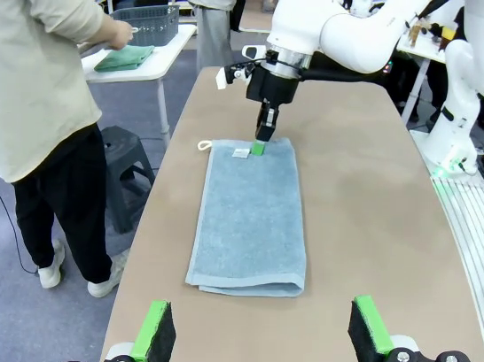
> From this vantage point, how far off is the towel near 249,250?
51.0cm
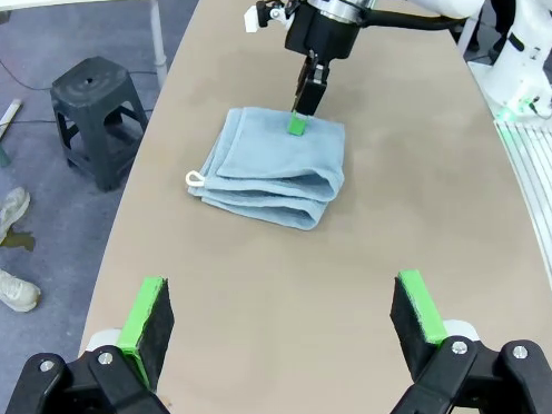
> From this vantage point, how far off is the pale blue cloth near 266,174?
54.4cm
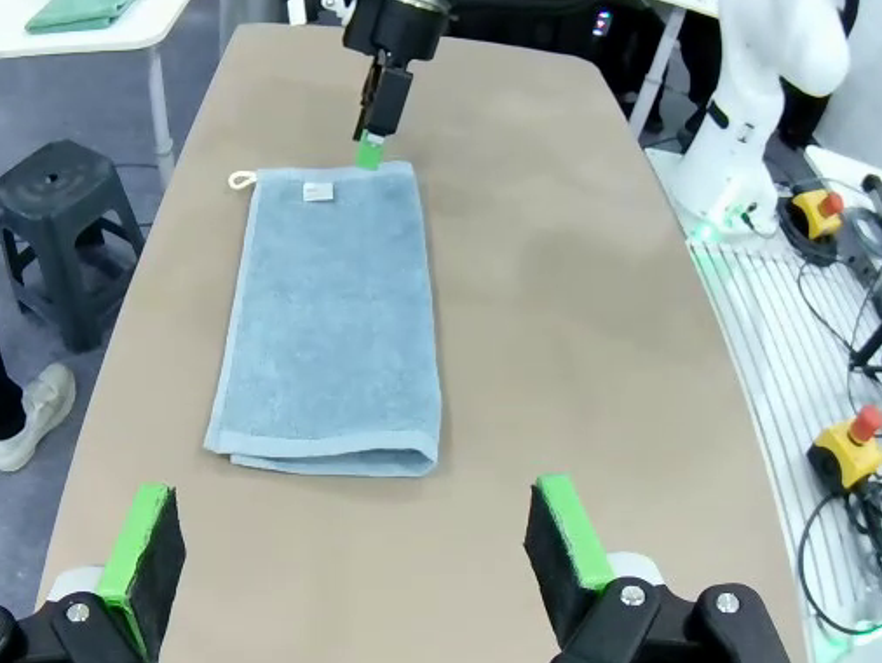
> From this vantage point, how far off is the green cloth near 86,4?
94.1cm
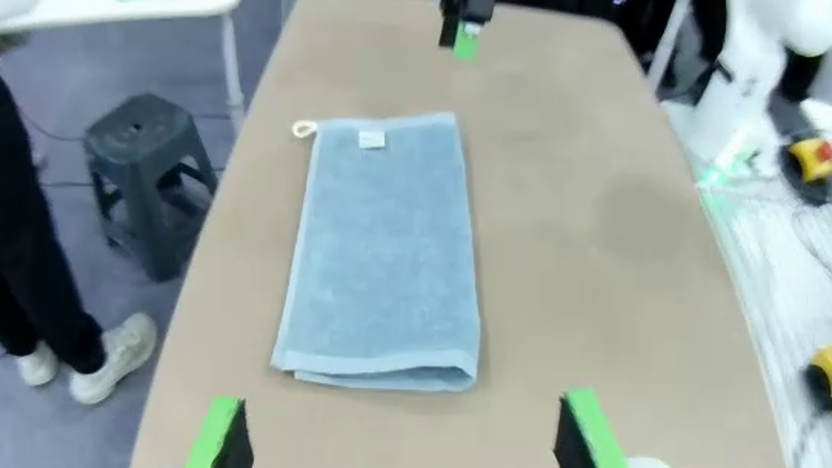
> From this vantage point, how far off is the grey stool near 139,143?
130.4cm
